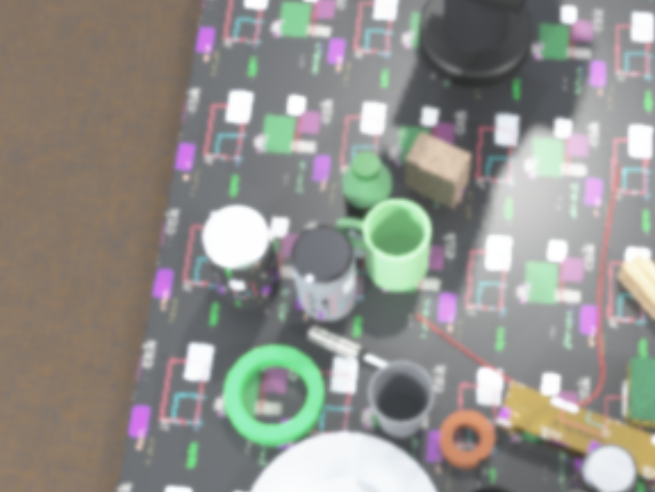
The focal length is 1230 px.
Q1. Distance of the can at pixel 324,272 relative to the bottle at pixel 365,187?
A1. 0.1 m

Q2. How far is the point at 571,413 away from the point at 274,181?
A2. 0.4 m

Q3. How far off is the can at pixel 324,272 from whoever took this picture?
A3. 1.3 m

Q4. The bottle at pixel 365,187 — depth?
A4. 1.3 m

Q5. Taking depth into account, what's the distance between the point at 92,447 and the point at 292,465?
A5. 1.0 m

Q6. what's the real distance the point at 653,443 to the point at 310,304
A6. 0.4 m

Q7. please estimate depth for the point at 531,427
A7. 1.3 m

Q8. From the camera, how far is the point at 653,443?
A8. 1.3 m

